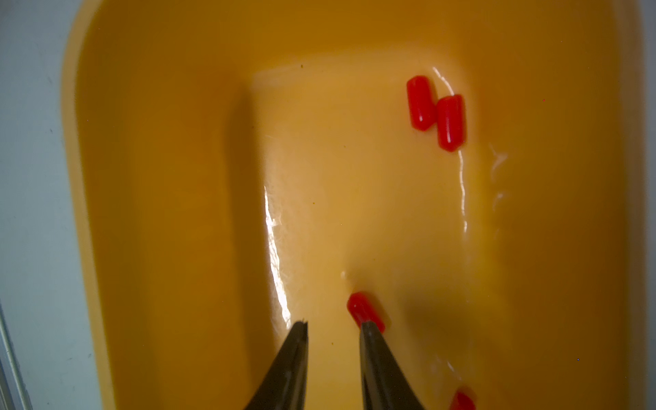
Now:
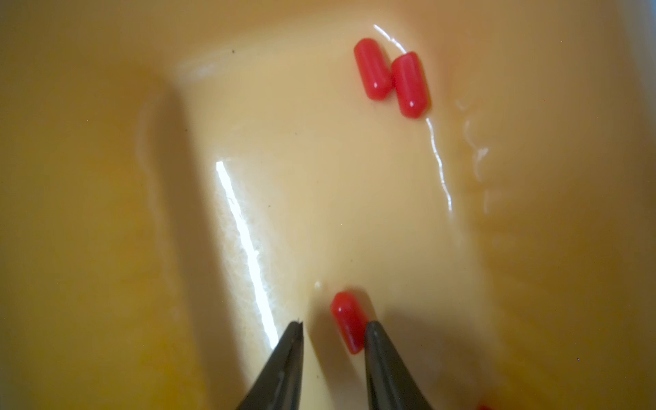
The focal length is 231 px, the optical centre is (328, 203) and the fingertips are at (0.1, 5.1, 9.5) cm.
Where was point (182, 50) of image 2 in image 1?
[261, 62]
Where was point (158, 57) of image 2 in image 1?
[242, 68]
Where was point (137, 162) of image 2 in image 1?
[213, 151]
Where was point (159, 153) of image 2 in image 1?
[230, 144]
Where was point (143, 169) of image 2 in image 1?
[217, 157]
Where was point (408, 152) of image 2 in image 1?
[438, 178]
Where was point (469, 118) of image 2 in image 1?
[497, 161]
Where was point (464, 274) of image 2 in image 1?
[465, 287]
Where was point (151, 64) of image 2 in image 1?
[235, 72]
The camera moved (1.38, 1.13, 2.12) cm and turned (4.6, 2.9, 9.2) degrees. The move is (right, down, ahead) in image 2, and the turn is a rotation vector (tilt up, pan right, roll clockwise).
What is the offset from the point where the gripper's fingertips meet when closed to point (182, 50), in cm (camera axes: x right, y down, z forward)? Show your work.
Same point in image 1: (261, 62)
Lens distortion: small
With the camera's turn undone = (261, 62) rotated by (-4.6, -2.9, -9.2) degrees = (231, 97)
Shift in x = 231 - 182 = 49 px
Pixels from centre = 231 - 328 = -97 px
Depth = (focal length * move right - pixels from centre * move ahead) / shift = (231 * 1.38 - (-97) * 2.12) / 49 = (318.78 - (-205.64)) / 49 = 524.42 / 49 = 10.7 cm
Right of the camera ~ -6.8 cm
Down from the camera ~ -6.7 cm
From the fingertips = (right, down, depth) - fingertips = (-6.8, -6.7, 10.7) - (0.1, 5.1, 9.5) = (-6.9, -11.8, 1.2) cm
Is that point where the fingertips would close? no
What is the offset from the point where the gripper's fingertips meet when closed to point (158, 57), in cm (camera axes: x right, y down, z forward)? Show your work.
Same point in image 1: (242, 68)
Lens distortion: small
With the camera's turn undone = (242, 68) rotated by (-4.6, -2.9, -9.2) degrees = (213, 105)
Shift in x = 213 - 158 = 55 px
Pixels from centre = 213 - 328 = -115 px
Depth = (focal length * move right - pixels from centre * move ahead) / shift = (231 * 1.38 - (-115) * 2.12) / 55 = (318.78 - (-243.8)) / 55 = 562.58 / 55 = 10.2 cm
Right of the camera ~ -7.6 cm
Down from the camera ~ -6.0 cm
From the fingertips = (right, down, depth) - fingertips = (-7.6, -6.0, 10.2) - (0.1, 5.1, 9.5) = (-7.7, -11.1, 0.7) cm
Is that point where the fingertips would close? no
